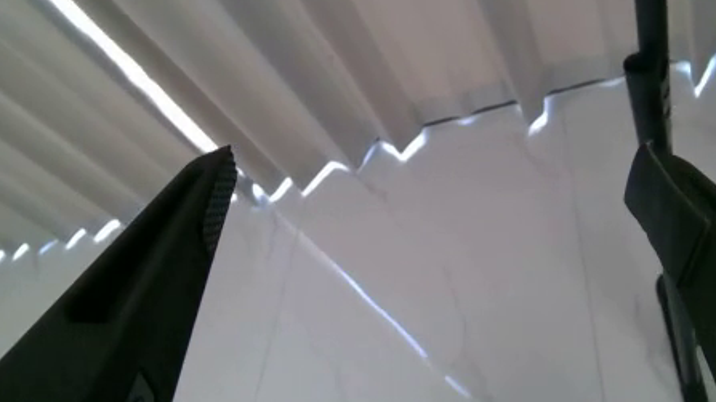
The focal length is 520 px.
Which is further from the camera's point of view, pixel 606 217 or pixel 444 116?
pixel 444 116

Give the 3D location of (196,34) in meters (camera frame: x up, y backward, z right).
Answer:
(0.422, -1.321, -0.407)

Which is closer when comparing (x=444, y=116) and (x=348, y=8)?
(x=348, y=8)

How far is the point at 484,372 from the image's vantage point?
1059 mm

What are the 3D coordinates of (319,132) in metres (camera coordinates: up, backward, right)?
(0.200, -1.508, -0.108)

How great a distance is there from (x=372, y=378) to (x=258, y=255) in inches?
22.55

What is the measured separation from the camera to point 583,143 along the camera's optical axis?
1.251 metres

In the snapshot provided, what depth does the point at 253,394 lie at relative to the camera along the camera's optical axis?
130.5 cm

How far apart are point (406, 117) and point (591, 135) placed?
1.692 feet

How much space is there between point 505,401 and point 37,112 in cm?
152.4

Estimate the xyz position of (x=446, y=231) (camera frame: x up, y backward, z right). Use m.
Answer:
(-0.076, -1.302, 0.223)

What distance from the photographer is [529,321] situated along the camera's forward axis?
3.517 ft

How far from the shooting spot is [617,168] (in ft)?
3.827

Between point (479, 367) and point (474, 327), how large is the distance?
8.7 centimetres

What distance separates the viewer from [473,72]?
4.493 ft

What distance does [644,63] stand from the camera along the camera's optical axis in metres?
0.358

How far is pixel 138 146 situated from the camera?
169.4 cm

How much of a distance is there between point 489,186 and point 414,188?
0.217 metres

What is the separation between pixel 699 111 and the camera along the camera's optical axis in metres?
1.147

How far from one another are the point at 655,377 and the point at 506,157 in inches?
24.66
